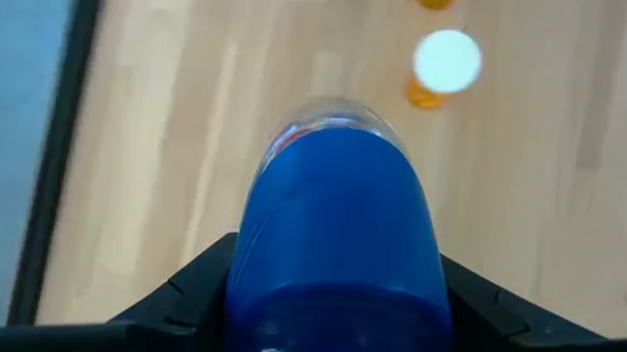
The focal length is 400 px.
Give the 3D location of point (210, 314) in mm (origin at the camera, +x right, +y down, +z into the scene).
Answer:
(-17, 23, 64)

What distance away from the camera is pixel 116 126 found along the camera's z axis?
16.48 inches

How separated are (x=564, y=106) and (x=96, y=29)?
1.531ft

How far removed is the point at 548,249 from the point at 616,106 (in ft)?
0.530

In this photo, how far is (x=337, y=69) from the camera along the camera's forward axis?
1.349 ft

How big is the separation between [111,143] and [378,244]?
424 mm

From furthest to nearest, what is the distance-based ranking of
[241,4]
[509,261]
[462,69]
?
[241,4]
[509,261]
[462,69]

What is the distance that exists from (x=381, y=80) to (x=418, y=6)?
0.074m

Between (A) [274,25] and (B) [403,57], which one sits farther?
(A) [274,25]

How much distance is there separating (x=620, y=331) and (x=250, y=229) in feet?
1.457

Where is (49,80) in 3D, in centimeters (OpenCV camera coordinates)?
(-88.2, -32.0, 128.9)

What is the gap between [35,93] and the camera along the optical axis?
4.229ft

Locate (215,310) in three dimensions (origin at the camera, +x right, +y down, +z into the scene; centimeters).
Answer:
(-1.7, 2.3, 6.7)

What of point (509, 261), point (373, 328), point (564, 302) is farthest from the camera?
point (564, 302)

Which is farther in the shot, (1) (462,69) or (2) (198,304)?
(1) (462,69)

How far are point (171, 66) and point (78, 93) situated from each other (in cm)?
10.5

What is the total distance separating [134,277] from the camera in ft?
1.327

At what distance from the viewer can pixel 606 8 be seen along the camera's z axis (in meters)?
0.403

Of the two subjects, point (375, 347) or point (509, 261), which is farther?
point (509, 261)

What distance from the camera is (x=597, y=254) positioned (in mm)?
385

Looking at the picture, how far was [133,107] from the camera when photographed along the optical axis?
419 millimetres

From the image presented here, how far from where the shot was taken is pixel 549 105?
35.5cm

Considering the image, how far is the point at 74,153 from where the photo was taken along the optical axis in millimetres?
418
